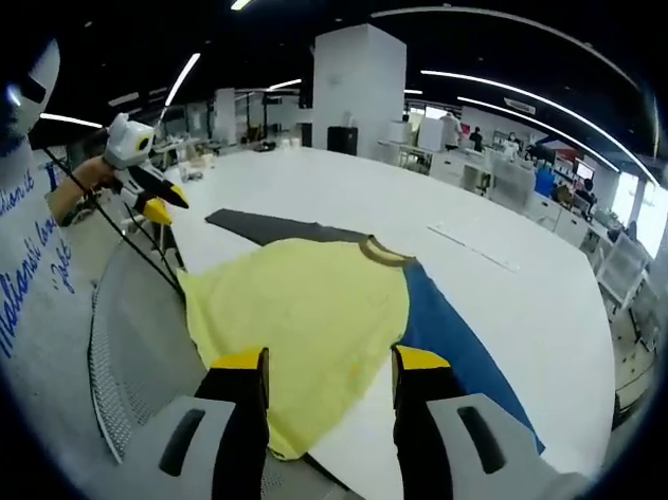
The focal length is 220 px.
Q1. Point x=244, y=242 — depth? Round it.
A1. Around 49 cm.

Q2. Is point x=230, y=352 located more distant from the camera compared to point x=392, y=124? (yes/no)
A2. no

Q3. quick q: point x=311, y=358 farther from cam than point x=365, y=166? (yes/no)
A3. no

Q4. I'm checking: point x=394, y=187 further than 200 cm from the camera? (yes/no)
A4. no

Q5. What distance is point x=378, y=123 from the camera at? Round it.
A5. Depth: 278 cm.

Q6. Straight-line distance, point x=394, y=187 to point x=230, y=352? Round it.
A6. Roughly 83 cm in a straight line.

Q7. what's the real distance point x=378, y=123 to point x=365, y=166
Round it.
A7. Just about 216 cm.

